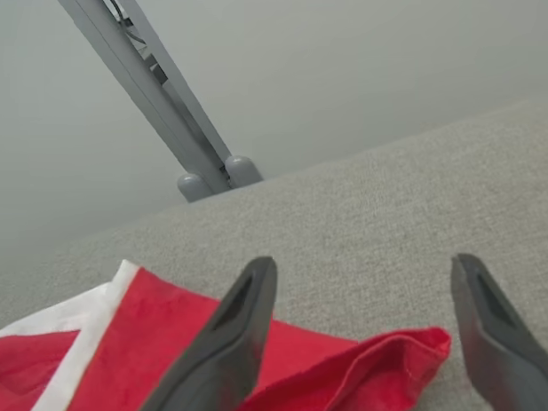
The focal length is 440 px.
Need depth of the spot at (382, 263) from the camera. A rough figure will do. Tell me briefly.
=> 22 centimeters or so.
Depth check: which is nearer the camera, the spot at (412, 193) or the spot at (208, 121)? Answer in a sentence.
=> The spot at (412, 193) is closer.
What is the depth value of the spot at (203, 80)? A rough figure will do. Tell me briefly.
=> Close to 59 centimeters.
Now find how far the spot at (203, 80) is from the spot at (208, 121). A rough figure will do. Tell me briefly.
=> Approximately 6 centimeters.
Distance of the spot at (304, 384) from the lens? A rough figure will do. Answer in a sentence.
=> It's 16 centimeters away.
what is distance between the spot at (304, 384) and the spot at (53, 87)
A rough figure will do. Answer in a sentence.
=> I'd say 58 centimeters.
Estimate the camera's range to the spot at (358, 51). A rough figure will do. Tell me briefly.
=> About 53 centimeters.
How far into the scene is the spot at (53, 87), counting from the camera? A rough figure will do. Tell me briefly.
=> Maybe 61 centimeters.
